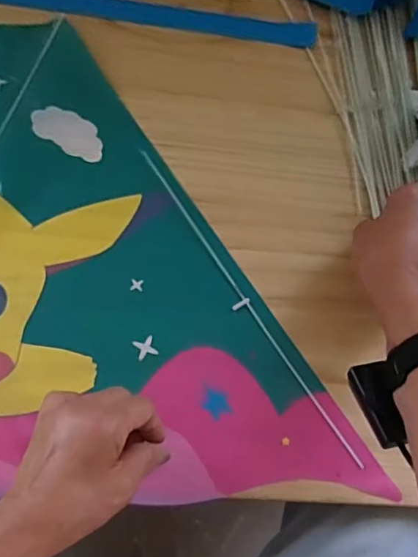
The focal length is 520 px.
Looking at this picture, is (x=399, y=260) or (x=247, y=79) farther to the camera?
(x=247, y=79)

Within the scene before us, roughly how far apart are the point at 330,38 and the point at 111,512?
50.5 cm

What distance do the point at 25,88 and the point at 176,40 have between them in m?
0.154

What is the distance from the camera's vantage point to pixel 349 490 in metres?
0.426

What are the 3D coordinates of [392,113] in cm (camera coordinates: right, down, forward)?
(18.3, -15.6, 55.6)

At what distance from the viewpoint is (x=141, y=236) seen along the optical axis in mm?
515

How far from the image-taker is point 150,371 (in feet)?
1.546

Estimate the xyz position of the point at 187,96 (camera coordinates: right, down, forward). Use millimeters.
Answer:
(-19, -170, 567)

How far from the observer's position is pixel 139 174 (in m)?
0.532

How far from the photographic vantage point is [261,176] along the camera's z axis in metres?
0.552

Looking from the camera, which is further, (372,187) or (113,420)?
(372,187)

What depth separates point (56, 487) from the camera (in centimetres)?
31.2

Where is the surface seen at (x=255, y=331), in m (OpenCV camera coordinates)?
(0.044, 0.053, 0.485)

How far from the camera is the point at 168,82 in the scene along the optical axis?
566 millimetres

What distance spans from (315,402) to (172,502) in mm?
156

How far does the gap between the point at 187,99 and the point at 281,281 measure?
0.202 m

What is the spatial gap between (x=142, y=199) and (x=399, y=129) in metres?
0.261

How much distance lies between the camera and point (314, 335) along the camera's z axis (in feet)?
1.686

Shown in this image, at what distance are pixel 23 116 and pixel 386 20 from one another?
37.7 centimetres

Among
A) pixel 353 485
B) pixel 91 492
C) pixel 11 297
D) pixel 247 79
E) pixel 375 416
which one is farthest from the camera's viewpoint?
pixel 247 79

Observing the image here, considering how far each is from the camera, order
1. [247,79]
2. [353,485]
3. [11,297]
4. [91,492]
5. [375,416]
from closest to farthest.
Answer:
[91,492] → [375,416] → [353,485] → [11,297] → [247,79]

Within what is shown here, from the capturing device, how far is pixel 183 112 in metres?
0.562

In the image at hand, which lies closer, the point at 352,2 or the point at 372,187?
the point at 372,187
